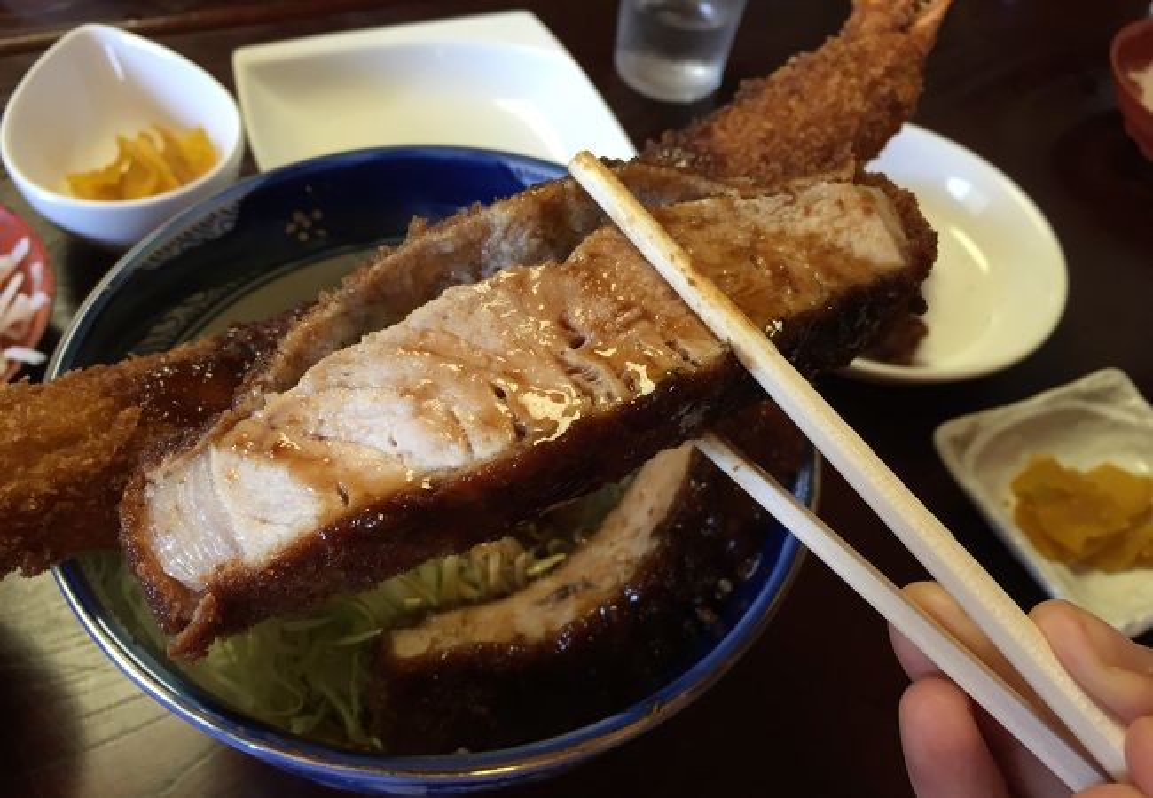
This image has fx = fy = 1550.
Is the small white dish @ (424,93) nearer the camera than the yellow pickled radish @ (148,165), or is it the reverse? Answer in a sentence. Measured from the camera, the closer of the small white dish @ (424,93) and the yellow pickled radish @ (148,165) is the yellow pickled radish.
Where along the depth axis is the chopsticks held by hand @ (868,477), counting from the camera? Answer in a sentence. The chopsticks held by hand @ (868,477) sits 30.9 cm from the camera.
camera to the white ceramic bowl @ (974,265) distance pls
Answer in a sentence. The range from the camera to the white ceramic bowl @ (974,265) is 54.8 cm.
